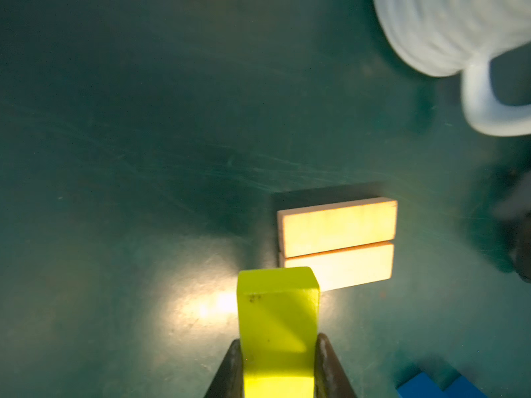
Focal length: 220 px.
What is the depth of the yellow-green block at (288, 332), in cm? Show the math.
True size ≈ 2.9 cm
Opposite edges: (239, 332), (317, 332)
Apparent size = 317 - 239 = 78 px
Distance = focal length * true size / apparent size = 220 * 2.9 / 78 = 8.2 cm
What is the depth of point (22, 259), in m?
0.115
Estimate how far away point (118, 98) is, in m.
0.108
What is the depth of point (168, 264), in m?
0.132
